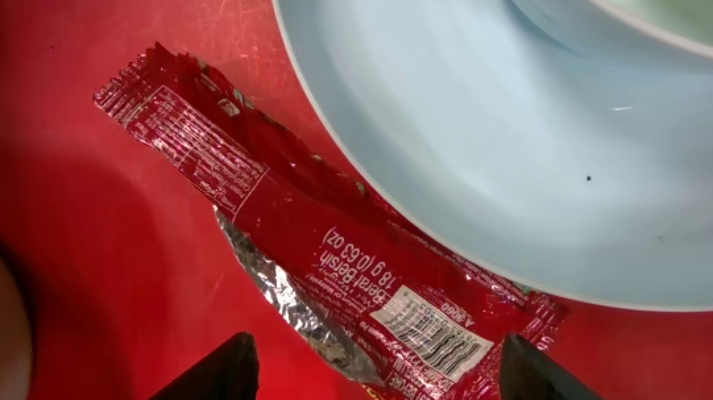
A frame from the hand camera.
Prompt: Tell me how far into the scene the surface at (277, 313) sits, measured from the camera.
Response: 0.131 m

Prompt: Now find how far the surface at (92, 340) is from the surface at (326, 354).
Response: 0.080 m

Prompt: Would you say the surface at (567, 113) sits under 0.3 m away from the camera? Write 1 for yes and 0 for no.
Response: 1

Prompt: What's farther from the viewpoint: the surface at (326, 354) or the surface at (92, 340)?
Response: The surface at (92, 340)

